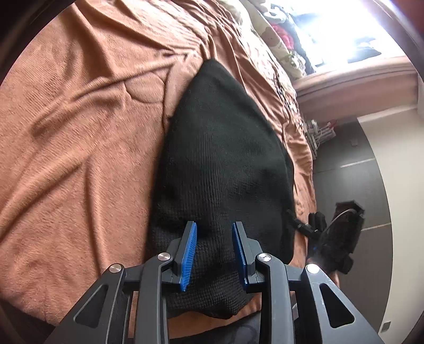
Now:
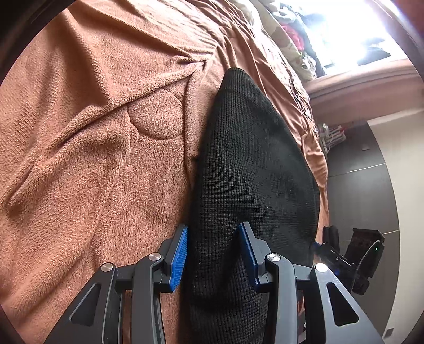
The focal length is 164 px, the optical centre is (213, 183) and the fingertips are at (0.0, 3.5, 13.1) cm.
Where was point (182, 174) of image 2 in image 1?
[160, 127]
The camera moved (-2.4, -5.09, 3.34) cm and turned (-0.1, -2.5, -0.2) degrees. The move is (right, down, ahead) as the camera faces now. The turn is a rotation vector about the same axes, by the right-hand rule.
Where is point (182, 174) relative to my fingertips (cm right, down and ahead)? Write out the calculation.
In image 1: (160, 127)
Lens distortion: too large to triangulate
Estimated depth ≈ 12.2 cm
Right of the camera = (x - centre x) * depth / focal length = (182 - 213) * 12.2 / 164 = -2.3 cm
Down from the camera = (y - centre y) * depth / focal length = (174 - 183) * 12.2 / 164 = -0.7 cm
Offset = (right, down, depth) - fingertips = (-2.3, -0.7, 12.2) - (0.0, 3.5, 13.1) = (-2.3, -4.2, -0.9) cm
Between the fingers? no
